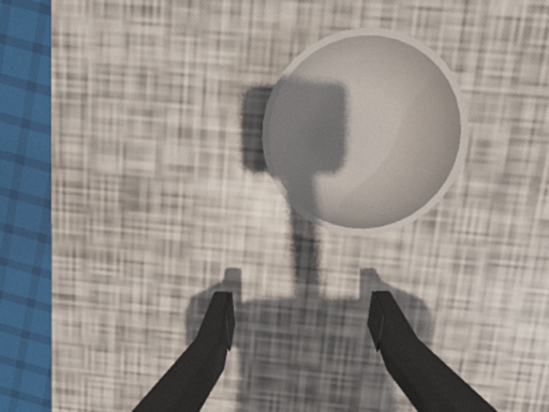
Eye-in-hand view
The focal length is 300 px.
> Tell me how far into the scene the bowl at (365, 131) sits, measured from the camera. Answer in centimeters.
15.4 centimeters.
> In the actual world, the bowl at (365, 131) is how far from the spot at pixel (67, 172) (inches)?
6.4 inches.
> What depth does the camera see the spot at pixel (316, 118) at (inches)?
6.1 inches.
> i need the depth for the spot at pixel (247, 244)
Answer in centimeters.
16.8 centimeters.
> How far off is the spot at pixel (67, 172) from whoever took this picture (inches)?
6.6 inches.
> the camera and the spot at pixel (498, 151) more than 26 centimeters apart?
Nope.
